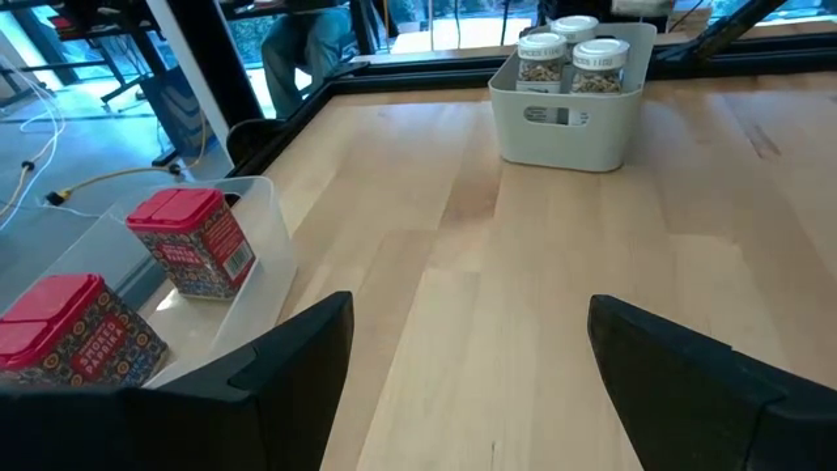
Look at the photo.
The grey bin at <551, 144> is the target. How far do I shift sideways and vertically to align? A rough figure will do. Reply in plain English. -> Shift it 112 millimetres to the right and 3 millimetres up.
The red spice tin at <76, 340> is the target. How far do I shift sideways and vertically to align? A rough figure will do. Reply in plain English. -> Shift it 217 millimetres to the left and 87 millimetres down.
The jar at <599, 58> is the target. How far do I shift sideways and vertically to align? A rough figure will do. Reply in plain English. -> Shift it 134 millimetres to the right and 78 millimetres up.
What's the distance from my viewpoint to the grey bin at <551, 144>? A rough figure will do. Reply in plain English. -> Looks like 405 millimetres.
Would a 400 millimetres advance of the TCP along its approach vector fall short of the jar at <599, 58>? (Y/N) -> N
